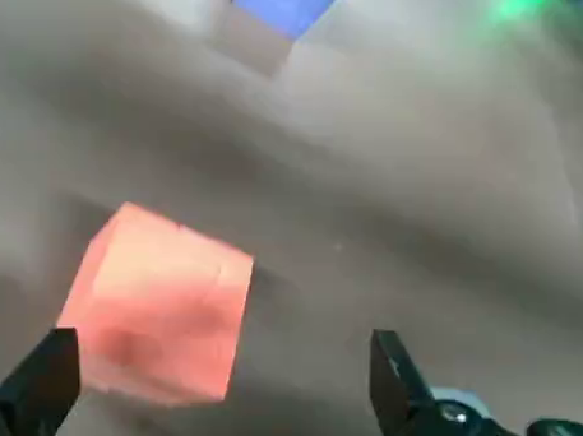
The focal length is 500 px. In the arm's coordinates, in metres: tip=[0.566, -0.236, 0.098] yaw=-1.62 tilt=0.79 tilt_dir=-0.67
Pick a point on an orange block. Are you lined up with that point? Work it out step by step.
Orange block: at (162, 297)
Going straight down, the gripper lands at: (179, 354)
Error right in the image: about -0.009 m
Error up in the image: about 0.021 m
Image right, in the arm's axes = (cos(yaw), sin(yaw)) = (cos(-1.62), sin(-1.62)) = (-0.049, -0.999)
Image up, in the arm's axes = (-sin(yaw), cos(yaw)) = (0.999, -0.049)
Move = error right * image right + error up * image up = -0.009 * (-0.049, -0.999) + 0.021 * (0.999, -0.049) = (0.021, 0.008) m
Goal = tip + move = (0.566, -0.236) + (0.021, 0.008) = (0.587, -0.228) m
Length of the move = sqrt(0.021^2 + 0.008^2) = 0.022 m
Lined up (within 0.02 m)? 0.022 >= 0.02, so no
